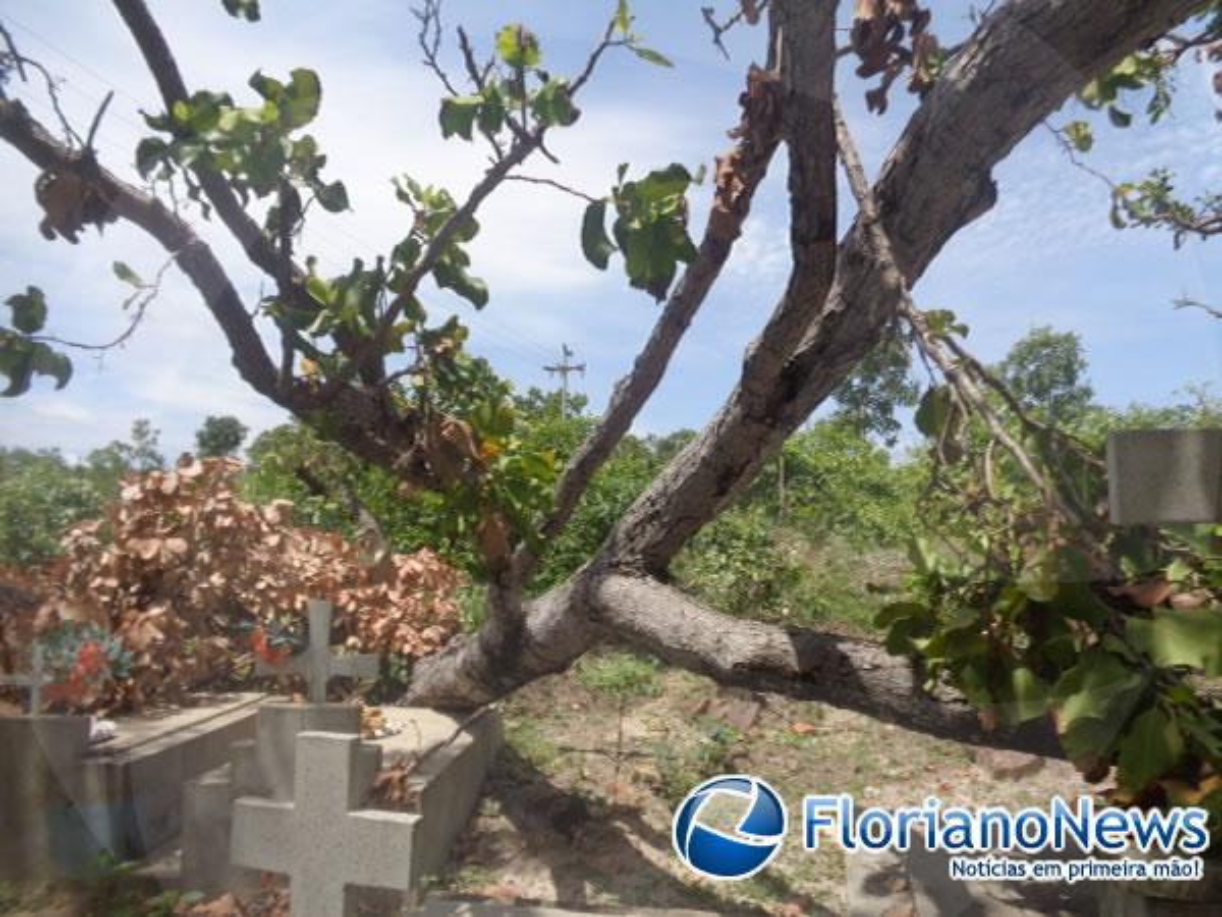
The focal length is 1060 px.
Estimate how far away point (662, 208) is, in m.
3.12
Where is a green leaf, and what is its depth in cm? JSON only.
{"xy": [1096, 704], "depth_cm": 201.2}
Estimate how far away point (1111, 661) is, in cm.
203.8
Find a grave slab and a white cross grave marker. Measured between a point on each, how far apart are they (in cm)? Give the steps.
Grave slab: pixel (159, 769), depth ≈ 308.8 cm
White cross grave marker: pixel (322, 657), depth ≈ 310.5 cm
Difference across the image ≈ 57.1 cm
Depth difference = 310.5 - 308.8 = 1.7 cm
Straight-line distance = sqrt(difference across the image^2 + depth difference^2) = sqrt(57.1^2 + 1.7^2) = 57.1 cm
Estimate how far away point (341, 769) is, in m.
2.59
